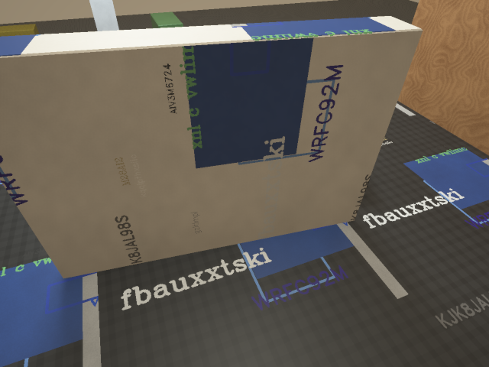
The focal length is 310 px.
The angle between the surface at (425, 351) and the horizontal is 0°.
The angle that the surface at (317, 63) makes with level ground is 90°.
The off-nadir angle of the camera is 49°.
